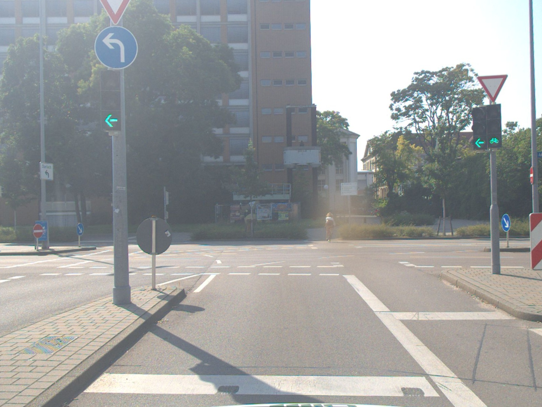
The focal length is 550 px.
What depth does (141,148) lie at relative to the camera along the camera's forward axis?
50179 millimetres

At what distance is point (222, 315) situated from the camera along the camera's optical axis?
7774 millimetres

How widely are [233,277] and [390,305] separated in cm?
447

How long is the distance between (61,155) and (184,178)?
11302 mm

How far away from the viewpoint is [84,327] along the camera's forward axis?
652 cm

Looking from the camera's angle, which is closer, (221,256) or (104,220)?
(221,256)

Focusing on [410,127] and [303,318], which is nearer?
[303,318]

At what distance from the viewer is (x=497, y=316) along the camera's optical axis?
7.50m

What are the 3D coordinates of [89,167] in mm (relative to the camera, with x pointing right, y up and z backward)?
(-14213, 2687, -43200)

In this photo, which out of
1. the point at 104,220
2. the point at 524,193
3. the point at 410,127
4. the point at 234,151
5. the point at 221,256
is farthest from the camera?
the point at 234,151

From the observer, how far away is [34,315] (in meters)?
7.90

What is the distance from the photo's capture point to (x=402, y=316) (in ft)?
24.7

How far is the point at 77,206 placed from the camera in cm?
5110

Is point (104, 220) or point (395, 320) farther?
point (104, 220)

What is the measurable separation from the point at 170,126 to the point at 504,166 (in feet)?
87.9

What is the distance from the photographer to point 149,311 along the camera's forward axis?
7.32m

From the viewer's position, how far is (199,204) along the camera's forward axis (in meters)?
53.5

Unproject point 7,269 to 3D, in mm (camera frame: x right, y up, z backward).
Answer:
(-7608, -1812, -15991)

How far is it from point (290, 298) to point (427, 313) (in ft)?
7.65

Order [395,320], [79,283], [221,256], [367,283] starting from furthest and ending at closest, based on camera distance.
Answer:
[221,256] > [79,283] > [367,283] > [395,320]

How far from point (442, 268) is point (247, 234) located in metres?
23.8

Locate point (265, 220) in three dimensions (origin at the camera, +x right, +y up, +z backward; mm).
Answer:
(-425, -1344, -46028)

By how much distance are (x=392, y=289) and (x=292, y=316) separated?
2.93 m
